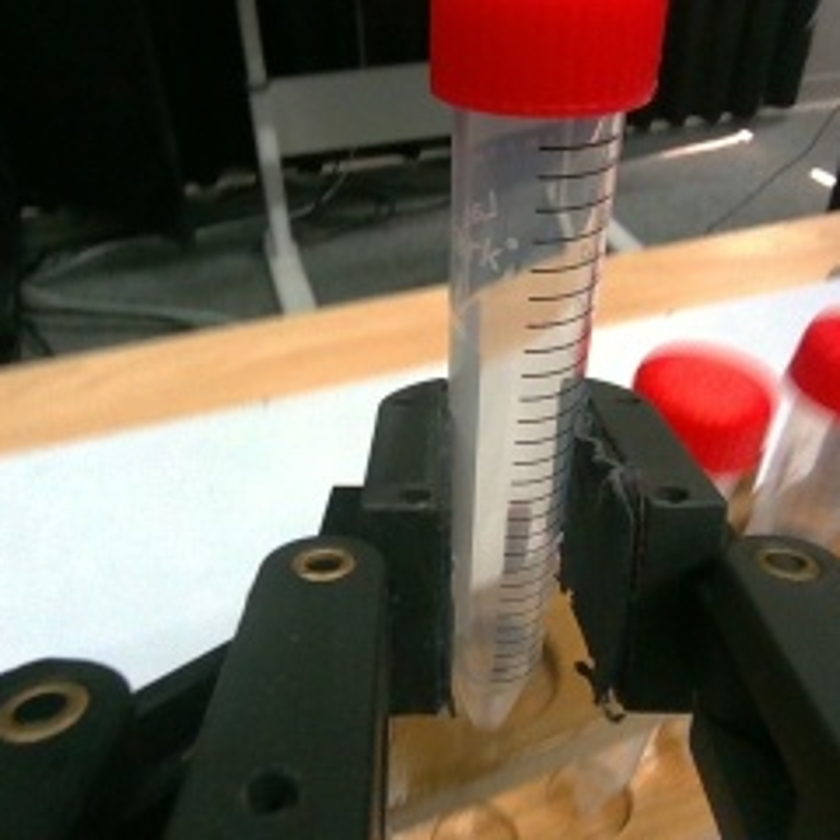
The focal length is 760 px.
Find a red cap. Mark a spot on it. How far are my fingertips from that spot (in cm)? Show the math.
Where the fingertips would meet: at (502, 471), depth ≈ 11.4 cm
Red cap: at (533, 57), depth ≈ 6.0 cm
Forward = object depth − fingertip depth = 6.0 − 11.4 = -5.4 cm
Right of the fingertips ≈ -0.2 cm
Down from the fingertips ≈ -3.6 cm
Straight-line distance = √(forward² + right² + down²) = √((-5.4)² + (-0.2)² + (-3.6)²) = 6.5 cm
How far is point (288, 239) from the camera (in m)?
1.645
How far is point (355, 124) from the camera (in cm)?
161.5
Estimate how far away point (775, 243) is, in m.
0.477
